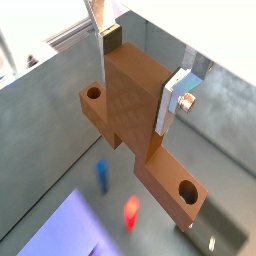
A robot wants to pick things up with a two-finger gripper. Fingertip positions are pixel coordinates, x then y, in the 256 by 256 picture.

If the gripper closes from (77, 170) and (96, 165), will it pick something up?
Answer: No

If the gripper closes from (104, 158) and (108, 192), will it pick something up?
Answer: Yes

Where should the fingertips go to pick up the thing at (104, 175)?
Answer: [[93, 179], [112, 171]]

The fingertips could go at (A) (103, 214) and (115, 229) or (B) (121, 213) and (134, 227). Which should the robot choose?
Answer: B

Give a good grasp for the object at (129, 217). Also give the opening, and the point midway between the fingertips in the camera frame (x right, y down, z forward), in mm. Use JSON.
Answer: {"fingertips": [[123, 205], [139, 223]], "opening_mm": 41, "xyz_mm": [13, 126, 308]}

